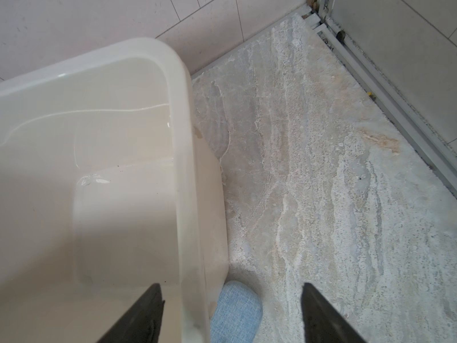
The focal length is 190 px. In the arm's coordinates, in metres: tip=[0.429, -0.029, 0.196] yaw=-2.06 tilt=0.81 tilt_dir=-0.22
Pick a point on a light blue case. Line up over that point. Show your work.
Light blue case: pixel (236, 309)
Where the gripper would land: (266, 264)
Gap right in the picture: about -0.037 m
Gap up in the picture: about -0.049 m
Picture right, in the arm's axes = (cos(yaw), sin(yaw)) = (cos(-2.06), sin(-2.06)) = (-0.470, -0.883)
Picture up, in the arm's axes = (-sin(yaw), cos(yaw)) = (0.883, -0.470)
Move = gap right * picture right + gap up * picture up = -0.037 * (-0.470, -0.883) + (-0.049) * (0.883, -0.470) = (-0.026, 0.056) m
New position = tip + move = (0.429, -0.029) + (-0.026, 0.056) = (0.403, 0.027) m
Length of the move = sqrt((-0.026)^2 + 0.056^2) = 0.062 m
Lined up already (within 0.02 m)? 0.062 >= 0.02, so no
